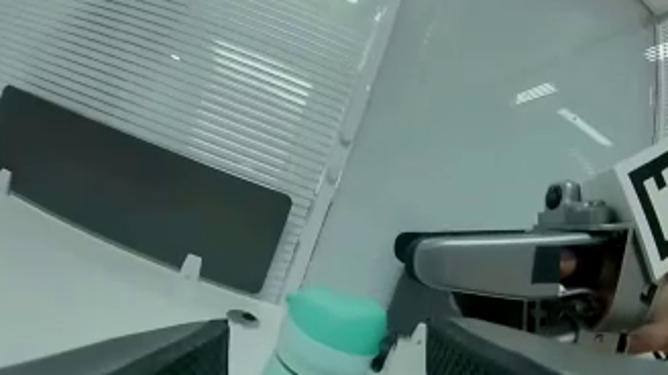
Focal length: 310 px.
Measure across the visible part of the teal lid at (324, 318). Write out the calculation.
Real size: about 5.4 cm
Endpoints: (289, 310), (385, 332)
Apparent size = sqrt((385 - 289)^2 + (332 - 310)^2) = 98 px
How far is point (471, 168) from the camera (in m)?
0.798
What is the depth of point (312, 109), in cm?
72.9
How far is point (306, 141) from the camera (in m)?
0.725
